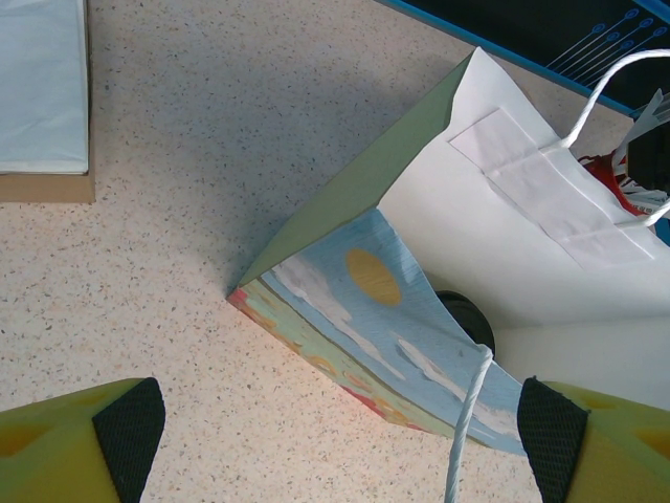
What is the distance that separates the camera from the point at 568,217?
241 millimetres

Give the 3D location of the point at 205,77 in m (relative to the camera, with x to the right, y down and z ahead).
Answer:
(-0.135, -0.182, 0.424)

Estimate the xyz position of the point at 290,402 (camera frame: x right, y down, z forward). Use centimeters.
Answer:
(-4.2, 14.2, 38.1)

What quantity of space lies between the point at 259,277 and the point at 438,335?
0.142 m

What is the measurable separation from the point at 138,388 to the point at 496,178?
0.750 ft

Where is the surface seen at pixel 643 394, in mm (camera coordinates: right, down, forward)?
(178, 83, 233)

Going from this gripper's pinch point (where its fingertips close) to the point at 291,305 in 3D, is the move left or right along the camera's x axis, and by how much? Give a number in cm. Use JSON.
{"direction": "left", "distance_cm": 3.0}

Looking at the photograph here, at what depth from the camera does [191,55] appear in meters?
0.423

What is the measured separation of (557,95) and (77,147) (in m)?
0.730

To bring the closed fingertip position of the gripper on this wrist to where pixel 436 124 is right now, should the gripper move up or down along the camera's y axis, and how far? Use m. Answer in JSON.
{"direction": "up", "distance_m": 0.089}

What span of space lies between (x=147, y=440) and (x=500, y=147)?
0.216 metres

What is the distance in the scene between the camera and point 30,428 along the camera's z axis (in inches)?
2.70

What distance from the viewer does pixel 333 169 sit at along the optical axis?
46.4 centimetres

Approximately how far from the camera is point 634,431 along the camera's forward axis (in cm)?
6.7

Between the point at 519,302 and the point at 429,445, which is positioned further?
the point at 429,445

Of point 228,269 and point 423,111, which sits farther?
point 228,269

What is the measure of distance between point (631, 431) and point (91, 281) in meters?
0.367

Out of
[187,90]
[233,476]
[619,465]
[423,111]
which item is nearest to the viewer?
[619,465]

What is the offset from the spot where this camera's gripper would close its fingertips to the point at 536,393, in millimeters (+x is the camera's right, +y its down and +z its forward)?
(41, -4, -8)

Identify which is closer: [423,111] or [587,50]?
[423,111]

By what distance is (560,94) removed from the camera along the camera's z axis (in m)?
0.708

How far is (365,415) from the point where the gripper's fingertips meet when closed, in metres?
0.344

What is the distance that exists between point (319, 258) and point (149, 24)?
1.204 feet

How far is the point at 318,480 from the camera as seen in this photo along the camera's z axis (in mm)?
375

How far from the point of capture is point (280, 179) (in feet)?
1.418

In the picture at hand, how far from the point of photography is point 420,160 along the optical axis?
267 mm

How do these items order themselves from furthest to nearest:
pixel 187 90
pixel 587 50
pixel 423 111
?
1. pixel 587 50
2. pixel 187 90
3. pixel 423 111
